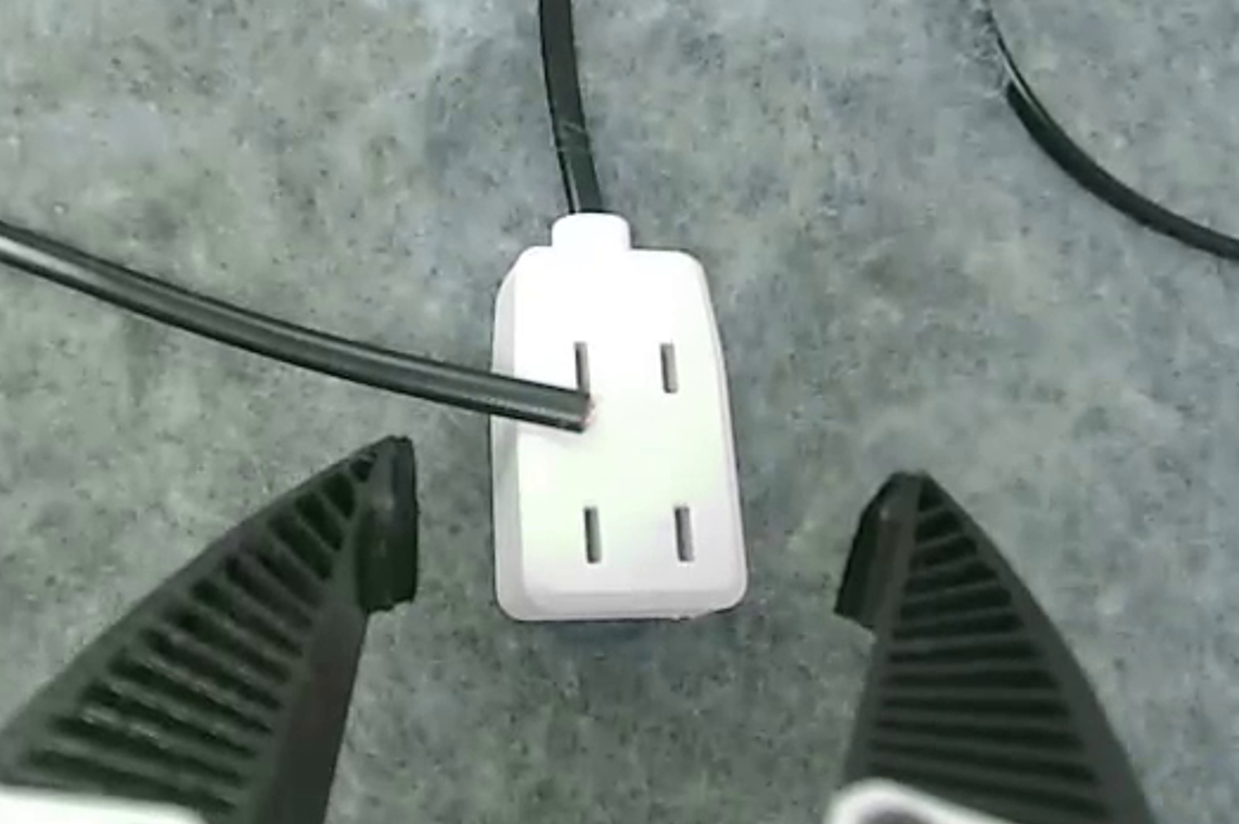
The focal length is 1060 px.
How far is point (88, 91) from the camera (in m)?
0.15
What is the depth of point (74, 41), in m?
0.16
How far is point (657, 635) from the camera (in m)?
0.15
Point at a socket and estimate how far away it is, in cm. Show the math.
Location: (624, 429)
Edge pixels: (609, 215), (623, 617)
Span in pixels = √((623 - 609)² + (617 - 215)²) = 402 px
Physical span ≈ 5.6 cm
Distance = focal length · physical span / span in pixels = 1060 · 5.6 / 402 = 14.8 cm
